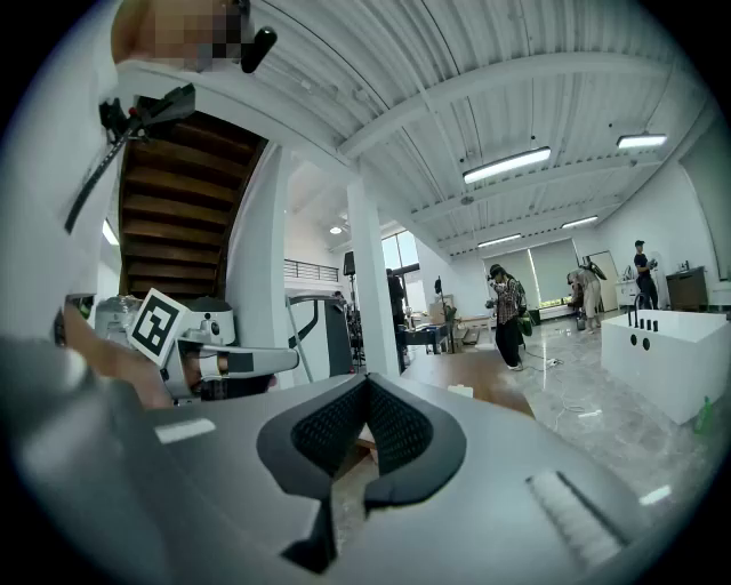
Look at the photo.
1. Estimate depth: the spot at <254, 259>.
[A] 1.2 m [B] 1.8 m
A
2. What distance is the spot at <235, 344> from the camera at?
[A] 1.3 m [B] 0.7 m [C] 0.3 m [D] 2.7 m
A
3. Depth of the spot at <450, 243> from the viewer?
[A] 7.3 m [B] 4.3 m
B
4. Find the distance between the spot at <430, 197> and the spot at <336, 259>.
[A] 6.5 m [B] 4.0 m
A
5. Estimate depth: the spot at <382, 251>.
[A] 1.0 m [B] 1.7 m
B
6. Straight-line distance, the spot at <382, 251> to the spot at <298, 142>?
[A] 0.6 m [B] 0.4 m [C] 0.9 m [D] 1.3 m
D
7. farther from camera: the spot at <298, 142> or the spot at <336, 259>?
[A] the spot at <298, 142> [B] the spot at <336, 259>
B
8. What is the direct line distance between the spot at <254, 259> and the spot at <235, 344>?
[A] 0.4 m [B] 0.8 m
B
